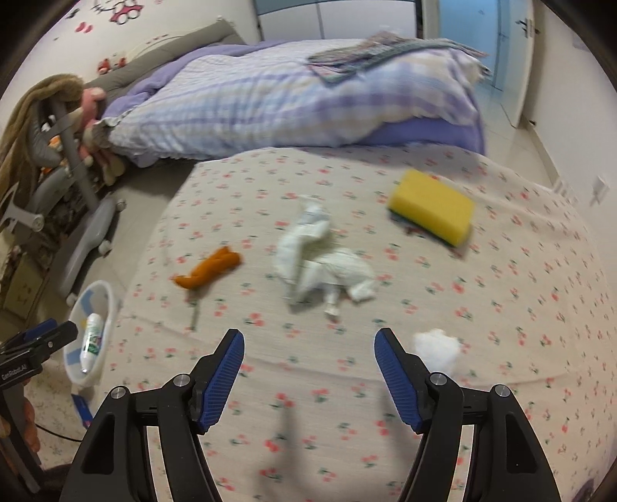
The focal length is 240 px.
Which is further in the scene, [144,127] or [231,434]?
[144,127]

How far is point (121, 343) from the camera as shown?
220 mm

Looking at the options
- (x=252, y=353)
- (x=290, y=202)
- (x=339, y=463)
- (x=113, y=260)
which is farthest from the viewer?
(x=113, y=260)

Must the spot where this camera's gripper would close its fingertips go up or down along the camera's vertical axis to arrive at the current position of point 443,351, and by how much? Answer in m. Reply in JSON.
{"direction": "down", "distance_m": 0.022}

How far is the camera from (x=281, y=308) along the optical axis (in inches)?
8.27

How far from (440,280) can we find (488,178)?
19.4 cm

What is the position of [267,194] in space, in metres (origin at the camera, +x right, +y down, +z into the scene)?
(-0.055, -0.099, 0.292)

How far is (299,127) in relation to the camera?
1.012 feet

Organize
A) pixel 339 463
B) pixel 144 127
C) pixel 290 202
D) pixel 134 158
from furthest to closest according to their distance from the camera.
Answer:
pixel 134 158 > pixel 144 127 > pixel 290 202 > pixel 339 463

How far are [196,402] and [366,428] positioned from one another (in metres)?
0.137

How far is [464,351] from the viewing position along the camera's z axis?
16.4 cm

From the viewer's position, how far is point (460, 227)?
193mm

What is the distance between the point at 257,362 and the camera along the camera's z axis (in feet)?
0.612

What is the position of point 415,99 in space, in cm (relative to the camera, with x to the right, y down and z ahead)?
(12.6, -20.8, 21.0)

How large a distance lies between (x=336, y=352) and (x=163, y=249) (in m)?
0.266

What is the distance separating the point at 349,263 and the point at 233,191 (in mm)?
209

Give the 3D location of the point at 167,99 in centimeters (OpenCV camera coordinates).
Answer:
(-47.7, -57.2, 52.6)

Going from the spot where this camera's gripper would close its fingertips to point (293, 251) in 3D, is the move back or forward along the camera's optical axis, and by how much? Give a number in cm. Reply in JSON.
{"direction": "forward", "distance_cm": 5.5}

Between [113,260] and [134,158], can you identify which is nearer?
[113,260]

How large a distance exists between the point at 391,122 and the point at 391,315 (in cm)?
25.7

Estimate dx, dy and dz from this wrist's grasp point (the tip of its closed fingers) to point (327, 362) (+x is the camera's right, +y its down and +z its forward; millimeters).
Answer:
(12, 35, 51)

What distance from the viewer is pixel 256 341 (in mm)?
196

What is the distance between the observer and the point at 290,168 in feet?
1.033

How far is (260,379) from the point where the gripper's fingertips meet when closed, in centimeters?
8.3

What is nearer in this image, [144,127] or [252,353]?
[252,353]

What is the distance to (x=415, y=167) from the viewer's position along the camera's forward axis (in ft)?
0.917

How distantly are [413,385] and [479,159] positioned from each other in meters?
0.336
